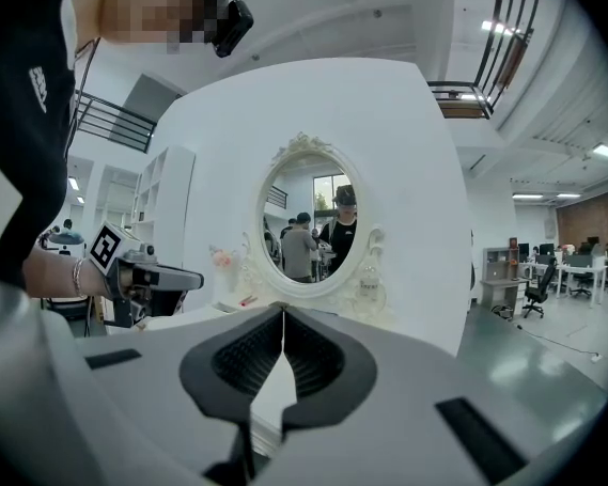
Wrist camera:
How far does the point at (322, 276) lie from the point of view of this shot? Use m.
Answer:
0.658 meters
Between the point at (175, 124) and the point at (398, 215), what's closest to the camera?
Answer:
the point at (398, 215)
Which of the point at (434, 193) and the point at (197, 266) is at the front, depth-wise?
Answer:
the point at (434, 193)
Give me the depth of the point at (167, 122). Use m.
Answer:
1.774 meters
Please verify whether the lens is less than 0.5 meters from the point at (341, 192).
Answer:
no
